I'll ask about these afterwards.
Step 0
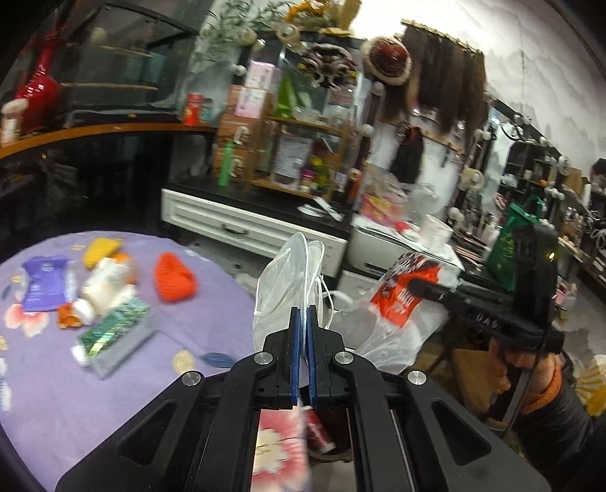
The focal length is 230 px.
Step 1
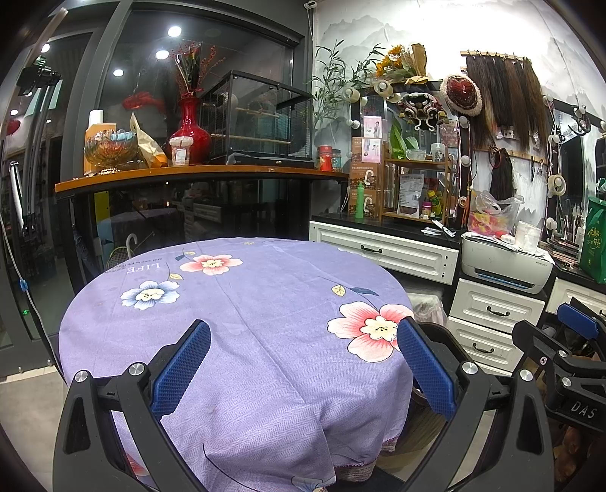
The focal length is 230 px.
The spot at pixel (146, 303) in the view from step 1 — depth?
0.356 meters
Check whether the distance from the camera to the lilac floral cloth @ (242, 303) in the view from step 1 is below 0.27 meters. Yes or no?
no
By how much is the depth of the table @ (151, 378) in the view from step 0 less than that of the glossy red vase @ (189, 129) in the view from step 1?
0.727 meters
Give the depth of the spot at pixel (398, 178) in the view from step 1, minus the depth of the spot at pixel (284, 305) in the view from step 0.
0.972 meters
